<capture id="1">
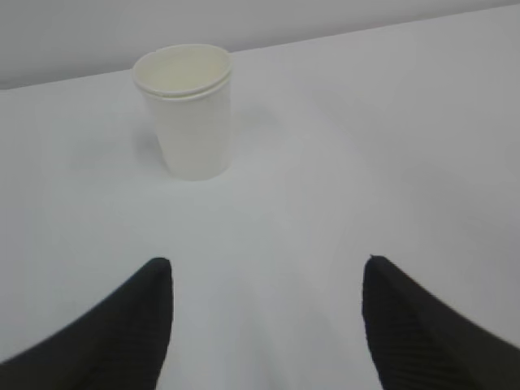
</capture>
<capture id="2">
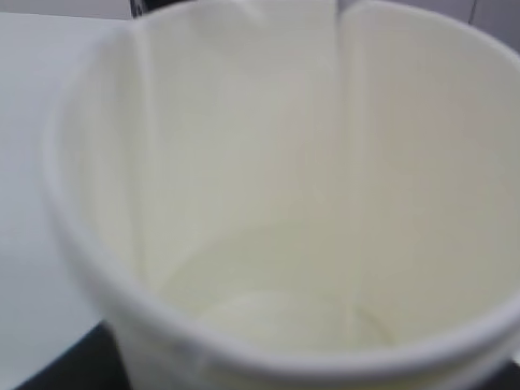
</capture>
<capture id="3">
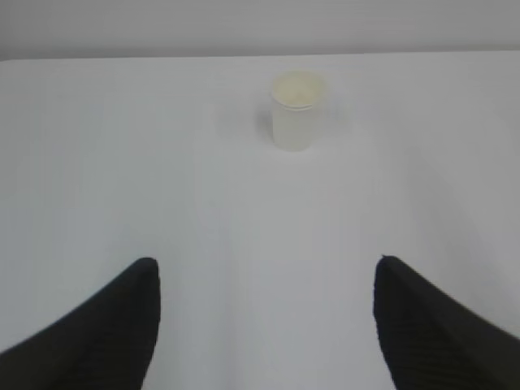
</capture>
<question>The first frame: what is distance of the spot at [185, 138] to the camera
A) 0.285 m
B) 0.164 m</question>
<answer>A</answer>
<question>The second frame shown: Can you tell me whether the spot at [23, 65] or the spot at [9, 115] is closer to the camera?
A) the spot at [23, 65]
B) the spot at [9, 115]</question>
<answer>B</answer>
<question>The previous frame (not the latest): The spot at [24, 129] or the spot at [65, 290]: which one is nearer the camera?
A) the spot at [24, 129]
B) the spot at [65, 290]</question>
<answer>B</answer>
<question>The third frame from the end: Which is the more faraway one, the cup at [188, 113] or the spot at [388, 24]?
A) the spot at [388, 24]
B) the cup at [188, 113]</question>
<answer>A</answer>
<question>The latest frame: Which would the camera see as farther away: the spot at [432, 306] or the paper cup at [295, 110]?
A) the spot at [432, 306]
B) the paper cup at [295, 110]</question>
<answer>B</answer>
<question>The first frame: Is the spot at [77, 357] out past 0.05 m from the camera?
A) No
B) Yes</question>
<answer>B</answer>
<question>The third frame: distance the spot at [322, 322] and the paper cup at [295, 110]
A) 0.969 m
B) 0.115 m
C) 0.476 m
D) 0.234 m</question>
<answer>D</answer>
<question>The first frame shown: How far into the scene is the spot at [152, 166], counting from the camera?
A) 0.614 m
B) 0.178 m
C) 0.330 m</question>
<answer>C</answer>
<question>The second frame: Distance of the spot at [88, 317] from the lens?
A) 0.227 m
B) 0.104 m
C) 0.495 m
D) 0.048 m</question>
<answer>A</answer>
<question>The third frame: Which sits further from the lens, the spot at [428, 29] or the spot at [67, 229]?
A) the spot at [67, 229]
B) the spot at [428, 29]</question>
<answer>B</answer>
